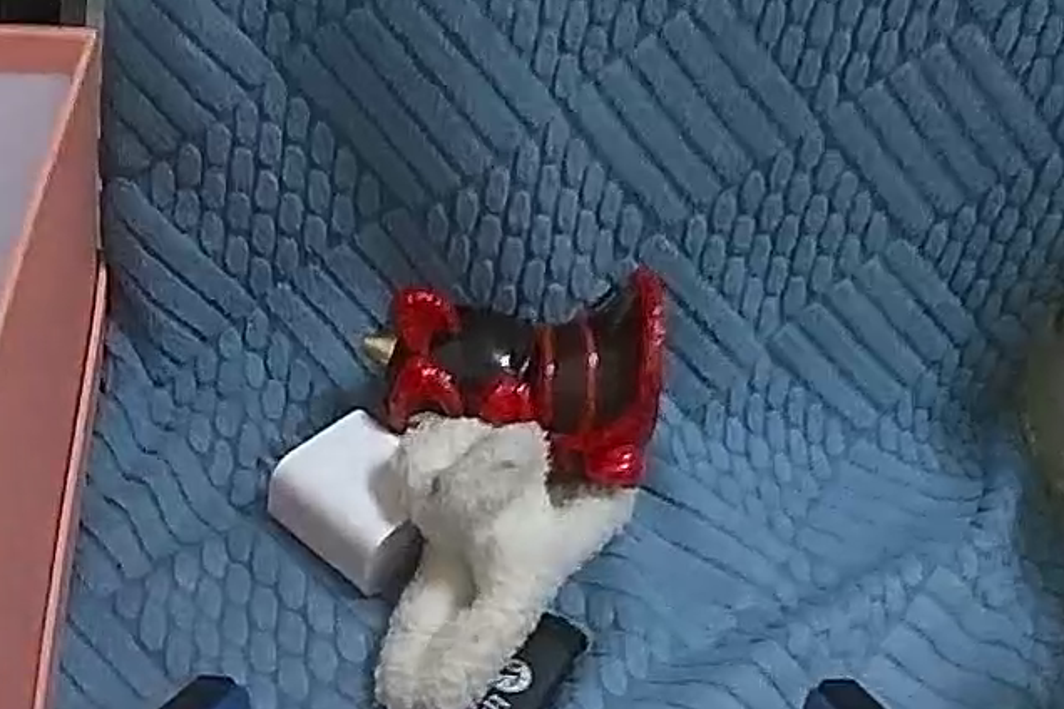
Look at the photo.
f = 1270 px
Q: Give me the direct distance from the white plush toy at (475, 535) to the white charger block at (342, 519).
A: about 4.3 centimeters
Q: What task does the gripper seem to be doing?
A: It seems to be reaching toward a small pile of objects, probably to pick one up.
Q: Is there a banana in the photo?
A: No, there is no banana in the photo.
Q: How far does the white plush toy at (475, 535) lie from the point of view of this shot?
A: about 36.0 centimeters
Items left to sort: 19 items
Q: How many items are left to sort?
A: There are 19 items left to sort.
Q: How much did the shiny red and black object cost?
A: I can't tell from the photo how much it cost.
